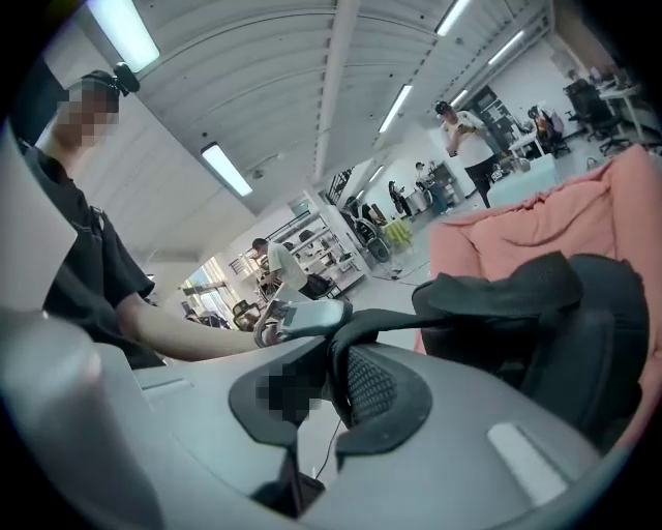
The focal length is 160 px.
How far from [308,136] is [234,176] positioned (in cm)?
159.5

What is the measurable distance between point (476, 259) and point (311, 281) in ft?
8.688

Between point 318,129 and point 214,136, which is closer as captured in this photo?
point 214,136

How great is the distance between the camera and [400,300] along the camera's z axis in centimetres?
189.4

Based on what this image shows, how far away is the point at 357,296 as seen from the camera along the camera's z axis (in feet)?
9.705

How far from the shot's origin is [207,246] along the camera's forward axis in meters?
3.394

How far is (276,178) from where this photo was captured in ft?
10.047

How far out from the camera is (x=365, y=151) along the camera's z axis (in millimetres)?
4130

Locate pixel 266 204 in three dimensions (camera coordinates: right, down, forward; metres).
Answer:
(-1.703, -1.460, 3.720)

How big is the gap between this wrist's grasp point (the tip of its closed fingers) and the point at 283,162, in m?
3.419

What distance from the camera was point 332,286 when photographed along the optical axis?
300.5cm

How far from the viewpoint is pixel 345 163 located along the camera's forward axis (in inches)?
159.39

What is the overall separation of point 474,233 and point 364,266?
11.626 ft

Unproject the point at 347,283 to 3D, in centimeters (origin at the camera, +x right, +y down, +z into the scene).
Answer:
(34.4, 51.9, 362.7)

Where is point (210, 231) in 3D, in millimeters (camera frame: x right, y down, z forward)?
(-2749, -670, 2967)

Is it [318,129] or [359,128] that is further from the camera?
[359,128]

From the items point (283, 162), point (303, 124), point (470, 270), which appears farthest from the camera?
point (283, 162)

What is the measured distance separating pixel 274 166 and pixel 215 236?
223.8cm

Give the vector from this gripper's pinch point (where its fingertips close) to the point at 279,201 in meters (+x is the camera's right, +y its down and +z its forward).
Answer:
(-1.351, -1.596, 3.667)

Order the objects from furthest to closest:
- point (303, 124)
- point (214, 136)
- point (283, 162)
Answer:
1. point (283, 162)
2. point (303, 124)
3. point (214, 136)

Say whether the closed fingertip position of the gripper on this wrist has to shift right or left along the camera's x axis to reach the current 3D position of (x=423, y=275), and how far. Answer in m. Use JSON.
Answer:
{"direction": "right", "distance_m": 1.296}

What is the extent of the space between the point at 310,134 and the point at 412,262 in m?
3.003

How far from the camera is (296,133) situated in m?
2.159

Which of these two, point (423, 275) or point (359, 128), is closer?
point (423, 275)

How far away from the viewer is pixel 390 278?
2686mm

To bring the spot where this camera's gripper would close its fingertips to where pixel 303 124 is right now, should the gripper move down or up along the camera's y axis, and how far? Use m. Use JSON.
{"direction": "up", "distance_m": 2.297}

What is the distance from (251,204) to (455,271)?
12.261ft
